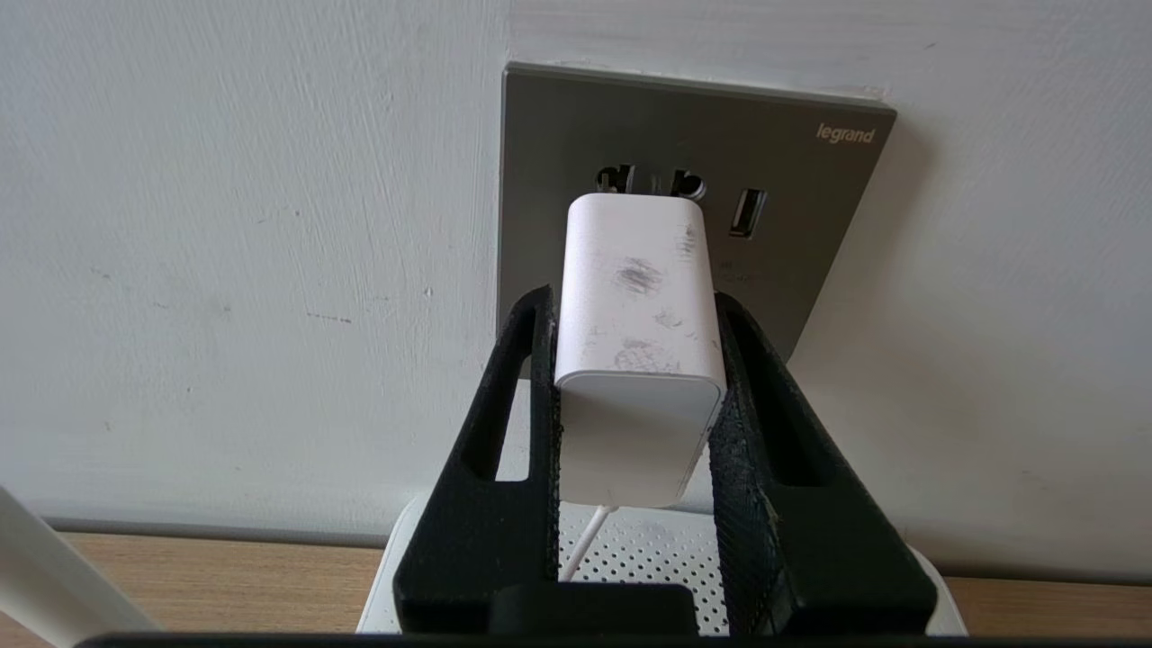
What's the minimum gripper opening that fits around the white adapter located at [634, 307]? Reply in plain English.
About 28 mm.
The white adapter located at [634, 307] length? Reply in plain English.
Around 66 mm, longest side.
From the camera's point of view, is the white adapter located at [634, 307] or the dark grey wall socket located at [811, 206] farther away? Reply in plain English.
The dark grey wall socket lies farther out.
